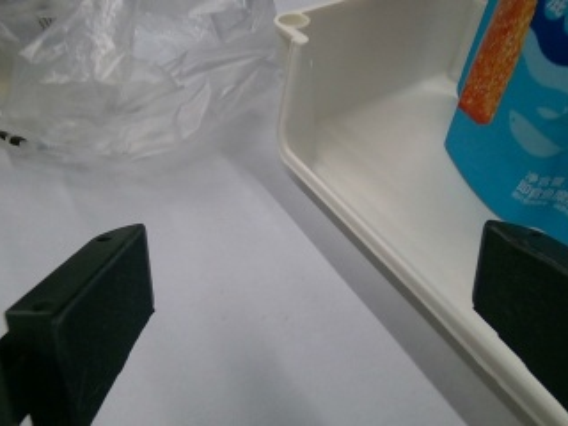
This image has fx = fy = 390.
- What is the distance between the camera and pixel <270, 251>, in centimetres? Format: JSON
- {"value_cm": 20.4}
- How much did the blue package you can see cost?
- Can't tell from the photo
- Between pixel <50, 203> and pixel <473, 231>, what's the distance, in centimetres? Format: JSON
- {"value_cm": 24.1}
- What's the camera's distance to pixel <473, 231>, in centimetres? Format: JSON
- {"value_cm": 21.2}
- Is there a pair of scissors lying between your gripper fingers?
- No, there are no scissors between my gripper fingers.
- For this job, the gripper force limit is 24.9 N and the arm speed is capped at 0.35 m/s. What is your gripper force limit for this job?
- 24.9 N
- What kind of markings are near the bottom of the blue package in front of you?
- White printed characters
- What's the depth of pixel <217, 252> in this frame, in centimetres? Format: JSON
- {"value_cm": 20.3}
